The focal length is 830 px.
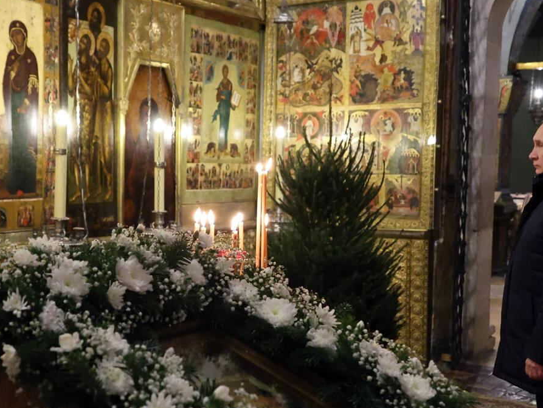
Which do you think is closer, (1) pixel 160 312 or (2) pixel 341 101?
(1) pixel 160 312

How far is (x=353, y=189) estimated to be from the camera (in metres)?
5.00

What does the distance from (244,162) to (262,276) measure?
599 centimetres

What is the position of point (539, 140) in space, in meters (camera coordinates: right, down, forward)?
(1.21, -0.28, 3.84)

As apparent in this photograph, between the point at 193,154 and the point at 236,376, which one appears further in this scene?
the point at 193,154

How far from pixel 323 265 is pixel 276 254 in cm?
33

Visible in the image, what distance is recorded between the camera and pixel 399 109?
8104 millimetres

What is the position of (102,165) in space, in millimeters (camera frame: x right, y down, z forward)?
(-1388, -315, 6810)

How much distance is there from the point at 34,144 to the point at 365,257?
272 centimetres

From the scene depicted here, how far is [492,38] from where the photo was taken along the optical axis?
811 cm

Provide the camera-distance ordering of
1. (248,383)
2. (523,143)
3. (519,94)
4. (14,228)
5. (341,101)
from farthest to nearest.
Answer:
(523,143) → (519,94) → (341,101) → (14,228) → (248,383)

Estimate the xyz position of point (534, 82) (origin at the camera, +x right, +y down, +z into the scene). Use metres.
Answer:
(5.11, -2.35, 16.60)

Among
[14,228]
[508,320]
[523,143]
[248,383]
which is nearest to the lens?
[248,383]

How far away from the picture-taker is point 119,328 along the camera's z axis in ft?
7.07

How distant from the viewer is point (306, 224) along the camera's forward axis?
5.03 m

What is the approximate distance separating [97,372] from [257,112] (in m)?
7.25

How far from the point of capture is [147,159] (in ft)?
24.2

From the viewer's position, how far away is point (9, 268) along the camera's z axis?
7.00 ft

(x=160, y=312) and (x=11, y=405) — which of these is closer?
(x=11, y=405)

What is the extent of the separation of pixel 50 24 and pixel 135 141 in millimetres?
1348

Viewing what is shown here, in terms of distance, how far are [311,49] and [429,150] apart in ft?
5.46

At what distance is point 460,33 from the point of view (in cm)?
784

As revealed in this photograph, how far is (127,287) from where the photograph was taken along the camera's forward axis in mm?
2260
